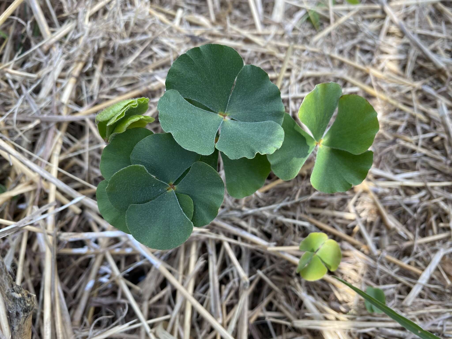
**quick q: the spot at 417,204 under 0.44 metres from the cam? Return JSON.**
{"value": true}

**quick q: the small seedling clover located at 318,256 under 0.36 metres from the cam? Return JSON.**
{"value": true}

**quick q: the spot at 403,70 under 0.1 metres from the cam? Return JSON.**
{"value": false}

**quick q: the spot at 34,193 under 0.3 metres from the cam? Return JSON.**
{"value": true}

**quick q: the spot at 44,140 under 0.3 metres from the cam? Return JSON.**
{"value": true}

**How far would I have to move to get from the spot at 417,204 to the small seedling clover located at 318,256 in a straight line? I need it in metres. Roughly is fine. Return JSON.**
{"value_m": 0.07}

